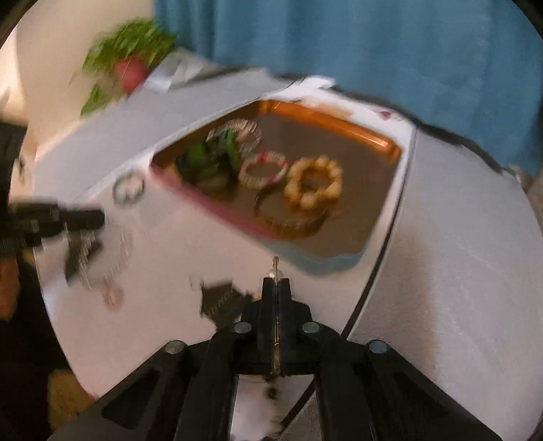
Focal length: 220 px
Camera-to-spot at <116, 322> range in millimeters? Roughly is fine. I'd say 116 mm.
Camera-to-spot at <278, 141> range in millimeters? Roughly is fine. I'd say 273 mm.
Camera-to-spot at <141, 250> range in millimeters? Roughly is fine. I'd say 158 mm.
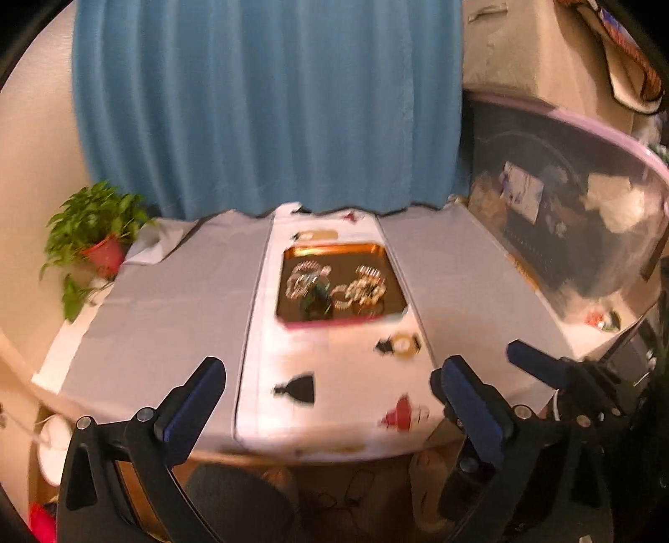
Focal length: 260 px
Camera-to-spot at <142, 140> range in millimeters? Roughly is fine. I'd say 525 mm.
Camera-to-spot at <268, 206> range in millimeters? Roughly is fine. I'd say 783 mm.
Camera-to-spot at <496, 164> range in millimeters? Roughly is fine. I'd say 573 mm.
